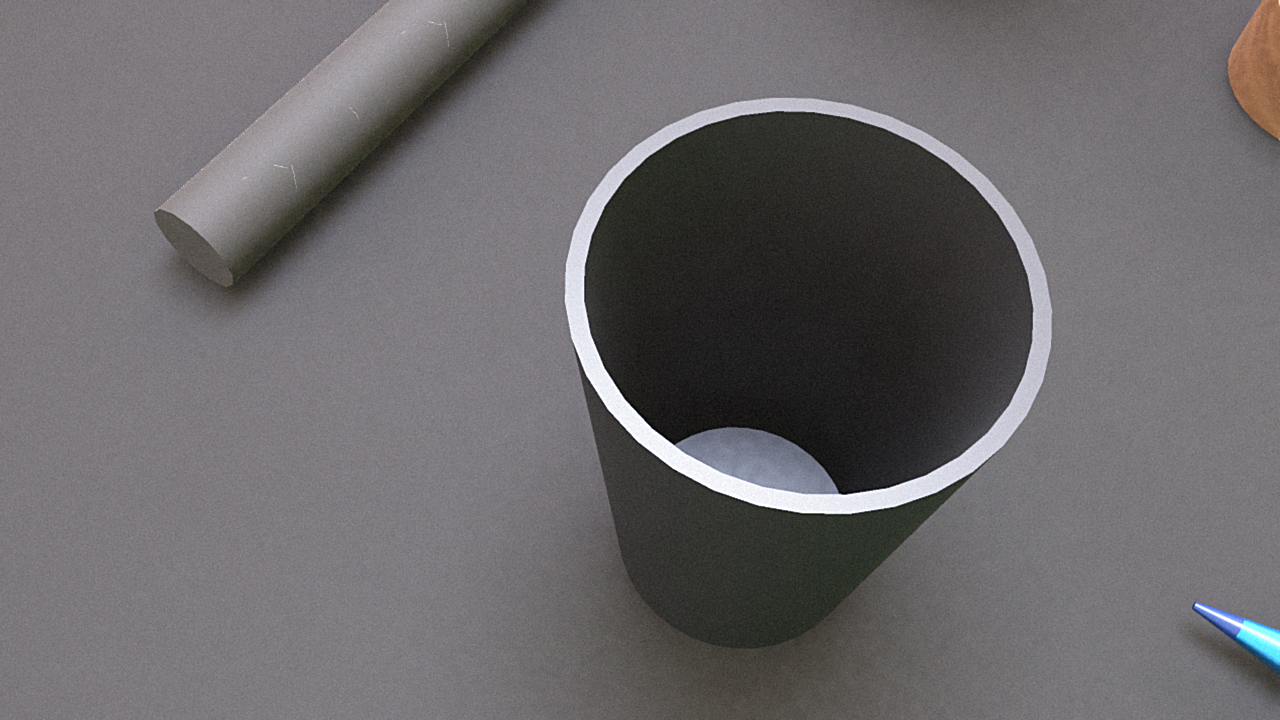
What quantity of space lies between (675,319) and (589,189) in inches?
3.56

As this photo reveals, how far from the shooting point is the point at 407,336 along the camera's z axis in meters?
0.330

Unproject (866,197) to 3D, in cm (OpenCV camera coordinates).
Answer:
(4.2, -3.0, 24.8)

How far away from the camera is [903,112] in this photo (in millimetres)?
372

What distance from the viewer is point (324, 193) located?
1.110ft

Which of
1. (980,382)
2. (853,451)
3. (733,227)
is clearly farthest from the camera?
(853,451)

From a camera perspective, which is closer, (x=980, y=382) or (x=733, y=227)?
(x=980, y=382)

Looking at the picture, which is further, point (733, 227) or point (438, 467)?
point (438, 467)

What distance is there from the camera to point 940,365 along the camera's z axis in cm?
25.5

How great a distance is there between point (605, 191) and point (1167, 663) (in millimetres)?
172

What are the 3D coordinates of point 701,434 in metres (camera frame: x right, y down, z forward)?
(0.014, 0.017, 0.316)

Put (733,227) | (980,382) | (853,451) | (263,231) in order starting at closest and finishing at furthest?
(980,382), (733,227), (853,451), (263,231)

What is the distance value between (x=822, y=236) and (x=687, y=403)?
6.0 centimetres

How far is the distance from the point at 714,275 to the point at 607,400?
70mm

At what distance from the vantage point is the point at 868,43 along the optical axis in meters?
0.384

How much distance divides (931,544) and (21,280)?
0.754 feet

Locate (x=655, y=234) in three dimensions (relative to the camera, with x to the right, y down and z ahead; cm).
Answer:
(0.3, -2.3, 24.7)

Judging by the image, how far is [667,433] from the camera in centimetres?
30.8

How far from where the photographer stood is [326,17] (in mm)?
379

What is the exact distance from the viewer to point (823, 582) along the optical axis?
0.795ft

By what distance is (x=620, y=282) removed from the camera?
245 mm

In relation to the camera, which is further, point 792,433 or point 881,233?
point 792,433

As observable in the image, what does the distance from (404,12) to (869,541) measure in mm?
201
